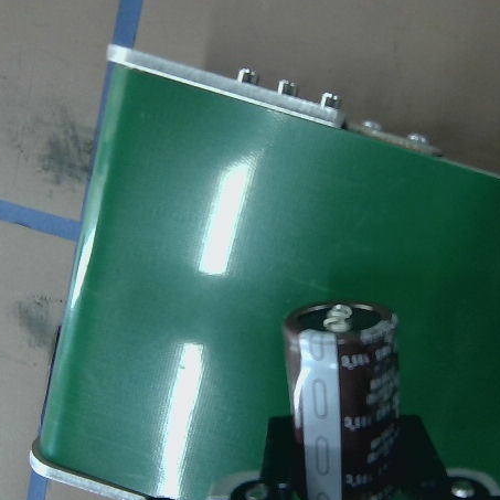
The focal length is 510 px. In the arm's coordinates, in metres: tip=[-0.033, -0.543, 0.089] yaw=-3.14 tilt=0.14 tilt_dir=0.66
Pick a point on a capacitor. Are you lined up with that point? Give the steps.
Capacitor: at (340, 343)
Going straight down, the gripper lands at: (342, 448)
Error right in the picture ≈ 0.000 m
Error up in the picture ≈ 0.047 m
Picture right, in the arm's axes = (cos(yaw), sin(yaw)) = (cos(-3.14), sin(-3.14)) = (-1.000, -0.002)
Picture up, in the arm's axes = (-sin(yaw), cos(yaw)) = (0.002, -1.000)
Move = error right × picture right + error up × picture up = 0.000 × (-1.000, -0.002) + 0.047 × (0.002, -1.000) = (0.000, -0.047) m
New position = tip + move = (-0.033, -0.543) + (0.000, -0.047) = (-0.033, -0.590) m
Distance to move = √(0.000² + (-0.047)²) = 0.047 m
Lined up (within 0.02 m)? 0.047 ≥ 0.02, so no
